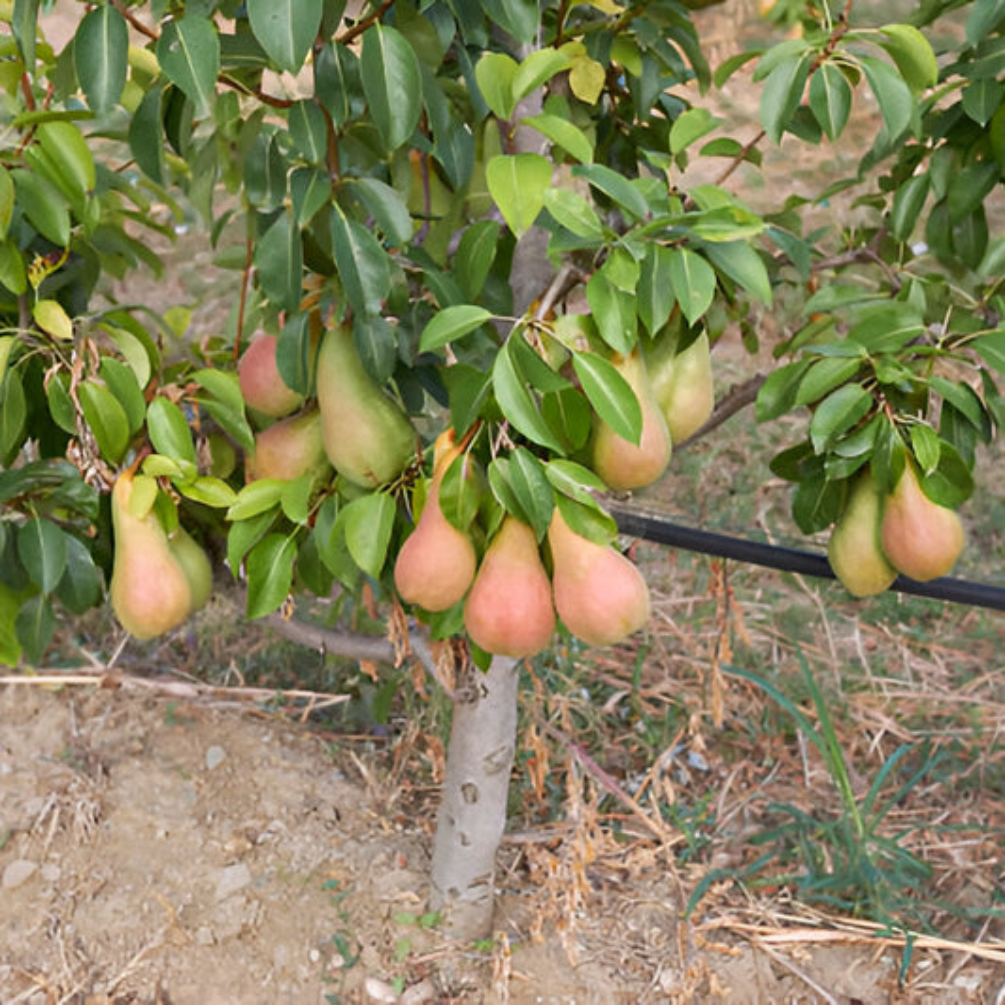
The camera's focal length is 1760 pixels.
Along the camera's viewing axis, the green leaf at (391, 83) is 120 centimetres out.
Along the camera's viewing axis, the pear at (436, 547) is 126 centimetres out.
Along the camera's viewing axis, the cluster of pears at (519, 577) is 125 centimetres out.
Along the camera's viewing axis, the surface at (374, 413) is 138 centimetres out.
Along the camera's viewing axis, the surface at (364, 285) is 128 centimetres out.
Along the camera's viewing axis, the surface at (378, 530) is 134 centimetres out.
